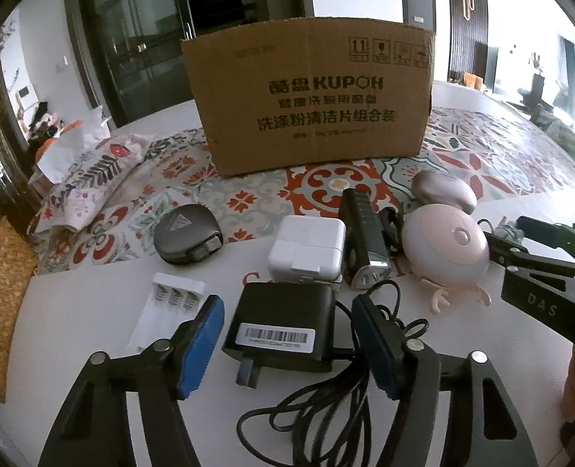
Comparing the brown cardboard box seen at [310, 99] and the black rectangular power adapter seen at [280, 327], the more distant object is the brown cardboard box.
Measured in 3D, the distance from the brown cardboard box seen at [310, 99] to the black rectangular power adapter seen at [280, 327] is 7.2 inches.
The distance from the camera to the spot at [220, 183] is 9.5 inches.
